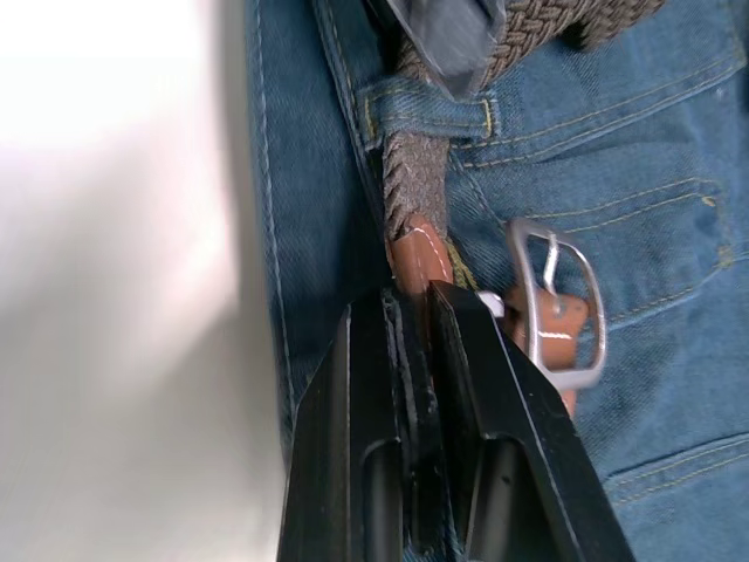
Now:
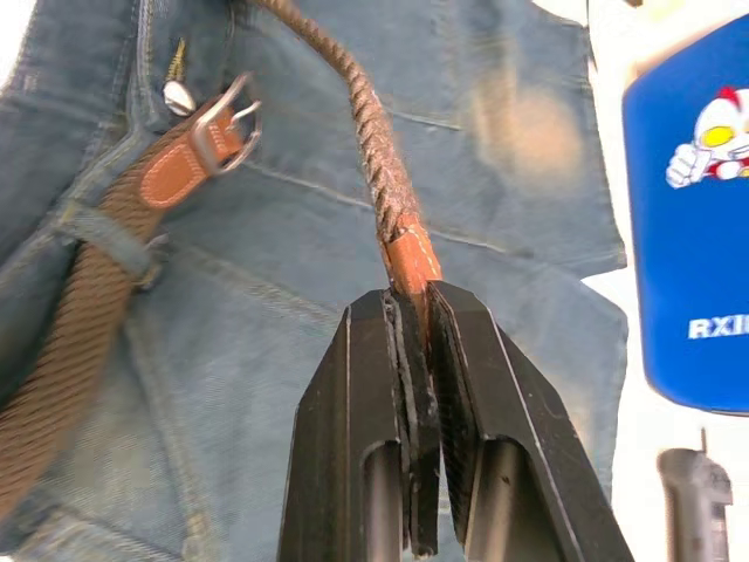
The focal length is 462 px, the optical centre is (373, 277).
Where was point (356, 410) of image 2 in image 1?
on the gripper
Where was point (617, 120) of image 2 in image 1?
out of view
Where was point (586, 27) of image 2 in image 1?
out of view
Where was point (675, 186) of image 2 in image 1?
out of view
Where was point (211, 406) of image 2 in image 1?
hidden
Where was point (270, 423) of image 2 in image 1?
hidden
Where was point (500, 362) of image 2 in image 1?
on the gripper
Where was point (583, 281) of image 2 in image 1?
out of view
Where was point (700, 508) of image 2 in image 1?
out of view
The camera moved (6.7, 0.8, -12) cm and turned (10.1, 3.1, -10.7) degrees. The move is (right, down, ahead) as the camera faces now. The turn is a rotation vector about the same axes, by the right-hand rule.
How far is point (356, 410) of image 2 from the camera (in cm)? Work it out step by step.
Same point in image 1: it moves with the camera, so can't triangulate
Depth by eye ≈ 6.0 cm
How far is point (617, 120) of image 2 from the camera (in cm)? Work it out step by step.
Same point in image 1: out of view, so can't triangulate
Depth by eye ≈ 52.9 cm
